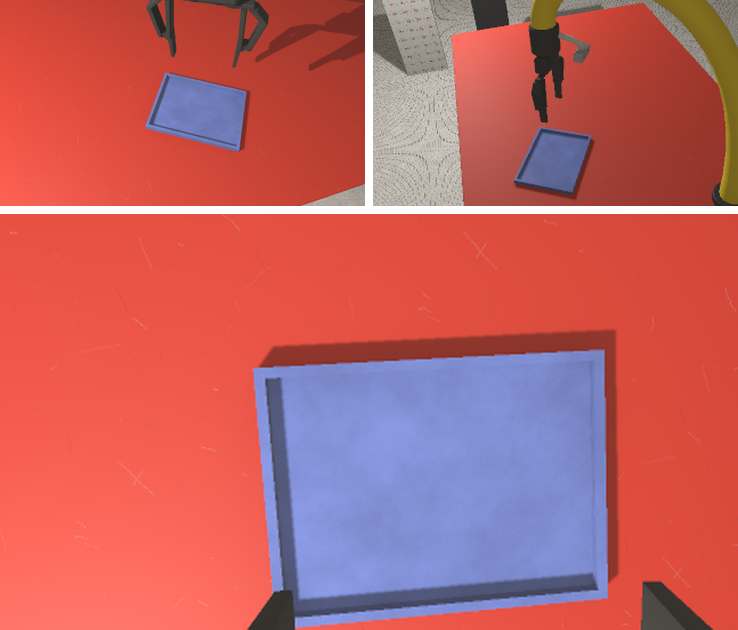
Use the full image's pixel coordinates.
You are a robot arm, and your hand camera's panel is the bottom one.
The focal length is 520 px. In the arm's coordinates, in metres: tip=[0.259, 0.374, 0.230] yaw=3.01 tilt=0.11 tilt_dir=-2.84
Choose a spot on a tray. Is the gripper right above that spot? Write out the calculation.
Tray: pixel (435, 483)
Spot straight below the gripper: (420, 486)
Error right in the picture ≈ 0.010 m
Error up in the picture ≈ 0.001 m
Picture right, in the arm's axes = (cos(yaw), sin(yaw)) = (cos(3.01), sin(3.01)) = (-0.991, 0.131)
Picture up, in the arm's axes = (-sin(yaw), cos(yaw)) = (-0.131, -0.991)
Move = error right * picture right + error up * picture up = 0.010 * (-0.991, 0.131) + 0.001 * (-0.131, -0.991) = (-0.010, 0.000) m
Goal = tip + move = (0.259, 0.374) + (-0.010, 0.000) = (0.249, 0.374) m
Distance to move = sqrt((-0.010)^2 + 0.000^2) = 0.010 m
Lined up (within 0.02 m)? 0.010 < 0.02, so yes
